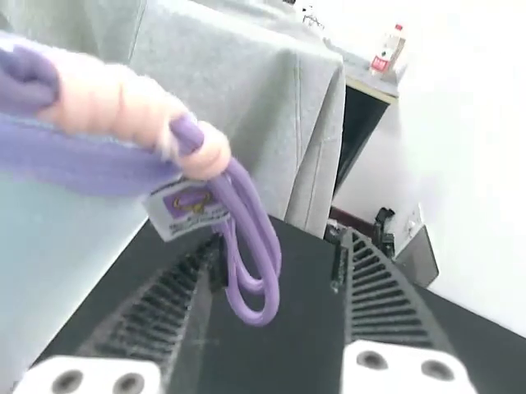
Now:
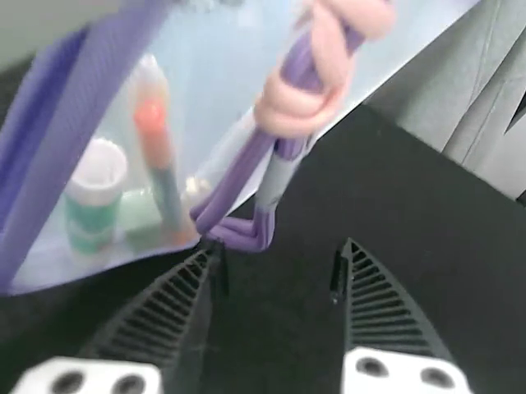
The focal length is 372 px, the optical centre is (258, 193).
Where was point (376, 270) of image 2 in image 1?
on the gripper
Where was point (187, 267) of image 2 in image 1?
on the gripper
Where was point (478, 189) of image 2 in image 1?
[311, 261]
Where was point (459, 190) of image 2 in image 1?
[294, 266]
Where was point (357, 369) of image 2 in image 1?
on the gripper
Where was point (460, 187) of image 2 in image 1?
[295, 263]
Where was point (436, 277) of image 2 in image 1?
[276, 371]
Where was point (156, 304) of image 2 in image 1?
on the gripper
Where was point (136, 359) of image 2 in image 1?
on the gripper
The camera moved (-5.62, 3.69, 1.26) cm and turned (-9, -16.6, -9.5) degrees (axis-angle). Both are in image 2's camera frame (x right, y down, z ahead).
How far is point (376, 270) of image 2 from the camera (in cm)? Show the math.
Same point in image 1: it moves with the camera, so can't triangulate
Depth by eye: about 11.1 cm
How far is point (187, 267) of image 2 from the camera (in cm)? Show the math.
Same point in image 1: it moves with the camera, so can't triangulate
Depth by eye: about 11.5 cm
